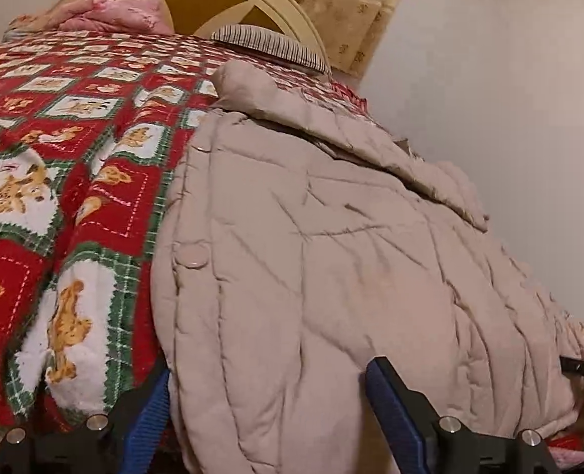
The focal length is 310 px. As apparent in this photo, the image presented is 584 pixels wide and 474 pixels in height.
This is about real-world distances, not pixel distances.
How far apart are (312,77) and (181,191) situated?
4.937 feet

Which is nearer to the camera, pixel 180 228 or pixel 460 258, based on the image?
pixel 180 228

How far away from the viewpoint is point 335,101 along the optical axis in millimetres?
949

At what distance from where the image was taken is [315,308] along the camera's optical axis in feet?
0.407

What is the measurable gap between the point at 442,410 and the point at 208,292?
0.116 meters

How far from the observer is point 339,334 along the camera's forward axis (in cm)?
11.8

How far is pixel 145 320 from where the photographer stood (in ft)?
0.364

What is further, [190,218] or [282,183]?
[282,183]

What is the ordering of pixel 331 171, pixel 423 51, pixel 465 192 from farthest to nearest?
1. pixel 423 51
2. pixel 465 192
3. pixel 331 171

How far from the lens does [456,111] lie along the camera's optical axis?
161.4cm

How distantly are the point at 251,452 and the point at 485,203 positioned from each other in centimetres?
170.9

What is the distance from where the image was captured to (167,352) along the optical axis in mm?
93

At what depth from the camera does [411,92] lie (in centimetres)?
197.1

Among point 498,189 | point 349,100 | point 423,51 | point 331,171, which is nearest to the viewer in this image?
point 331,171

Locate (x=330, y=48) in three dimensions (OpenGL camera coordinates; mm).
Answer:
(254, 1191, -1665)

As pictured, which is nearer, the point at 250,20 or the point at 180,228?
the point at 180,228

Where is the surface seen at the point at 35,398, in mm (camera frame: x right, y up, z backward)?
(-104, -61, -79)

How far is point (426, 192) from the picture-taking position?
0.334 metres

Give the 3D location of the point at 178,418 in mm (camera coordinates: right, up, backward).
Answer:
(-36, -57, -81)

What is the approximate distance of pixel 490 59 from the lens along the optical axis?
1.364m

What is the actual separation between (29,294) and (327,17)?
79.53 inches

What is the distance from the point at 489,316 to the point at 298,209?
14.1 cm

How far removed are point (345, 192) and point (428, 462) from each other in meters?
0.183
